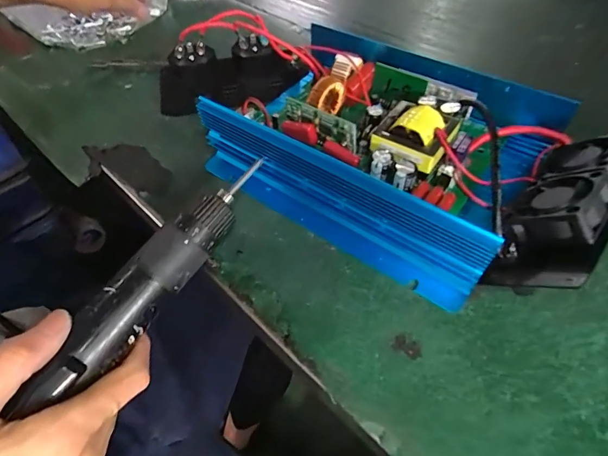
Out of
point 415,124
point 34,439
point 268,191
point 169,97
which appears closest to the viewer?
point 34,439

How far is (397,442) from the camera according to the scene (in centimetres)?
17.7

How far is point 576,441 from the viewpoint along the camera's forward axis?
0.560 ft

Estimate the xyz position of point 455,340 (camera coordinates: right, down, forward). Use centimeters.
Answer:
(8.3, 6.2, 20.4)

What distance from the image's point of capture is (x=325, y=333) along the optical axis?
0.695 feet

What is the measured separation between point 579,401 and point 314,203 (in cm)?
18.1

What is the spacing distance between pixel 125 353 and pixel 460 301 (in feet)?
0.645

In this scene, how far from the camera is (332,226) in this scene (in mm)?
256

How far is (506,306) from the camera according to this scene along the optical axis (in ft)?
0.698

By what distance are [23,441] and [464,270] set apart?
228mm

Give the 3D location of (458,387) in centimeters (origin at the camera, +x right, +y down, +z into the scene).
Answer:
(7.9, 8.2, 18.9)

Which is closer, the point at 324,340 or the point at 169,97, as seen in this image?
the point at 324,340

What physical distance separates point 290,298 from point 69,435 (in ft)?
0.417

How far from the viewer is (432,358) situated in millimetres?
199

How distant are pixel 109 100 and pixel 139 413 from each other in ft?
1.015

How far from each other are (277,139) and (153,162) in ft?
0.432

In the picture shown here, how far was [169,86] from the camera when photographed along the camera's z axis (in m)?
0.349

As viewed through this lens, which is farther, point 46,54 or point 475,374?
point 46,54

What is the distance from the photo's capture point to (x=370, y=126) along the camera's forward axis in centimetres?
25.9

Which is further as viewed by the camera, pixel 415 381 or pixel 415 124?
pixel 415 124

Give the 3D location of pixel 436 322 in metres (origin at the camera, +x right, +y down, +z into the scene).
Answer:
(0.075, 0.054, 0.210)

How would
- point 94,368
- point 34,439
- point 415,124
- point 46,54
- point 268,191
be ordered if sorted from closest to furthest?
point 34,439, point 94,368, point 415,124, point 268,191, point 46,54

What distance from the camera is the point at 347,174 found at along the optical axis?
0.700 ft
